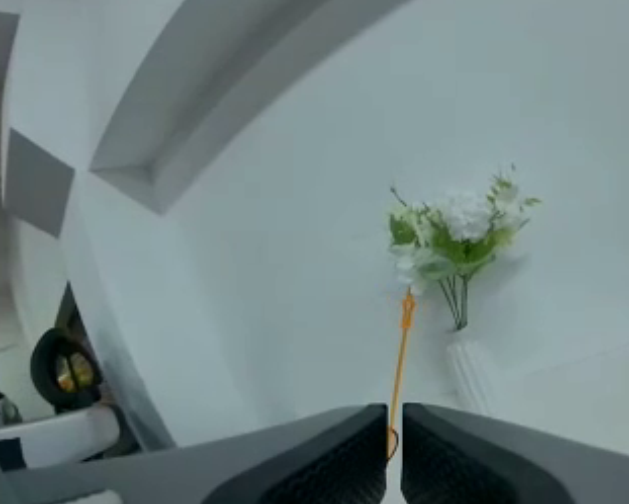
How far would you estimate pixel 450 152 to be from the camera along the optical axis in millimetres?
361

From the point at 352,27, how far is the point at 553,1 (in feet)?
0.939

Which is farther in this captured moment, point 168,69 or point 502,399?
point 168,69

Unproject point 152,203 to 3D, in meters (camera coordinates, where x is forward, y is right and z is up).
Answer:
(0.788, -0.424, 0.124)

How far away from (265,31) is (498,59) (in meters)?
0.413

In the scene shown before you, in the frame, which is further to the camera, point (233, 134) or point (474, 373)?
point (233, 134)

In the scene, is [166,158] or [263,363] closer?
[263,363]

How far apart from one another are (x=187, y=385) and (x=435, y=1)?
33.75 inches

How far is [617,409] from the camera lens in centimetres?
25.7

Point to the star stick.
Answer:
(401,349)

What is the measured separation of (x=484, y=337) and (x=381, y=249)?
0.198 metres

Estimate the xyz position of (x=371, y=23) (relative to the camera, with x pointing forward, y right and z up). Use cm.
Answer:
(39.1, 6.7, 34.1)

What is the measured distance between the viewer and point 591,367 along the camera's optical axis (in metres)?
0.282

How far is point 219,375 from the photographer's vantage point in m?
0.733

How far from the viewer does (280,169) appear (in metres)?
0.534

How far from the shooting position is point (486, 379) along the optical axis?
32.1 cm

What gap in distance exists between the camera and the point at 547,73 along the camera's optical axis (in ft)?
0.881

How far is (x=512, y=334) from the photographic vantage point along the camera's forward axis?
1.142 ft
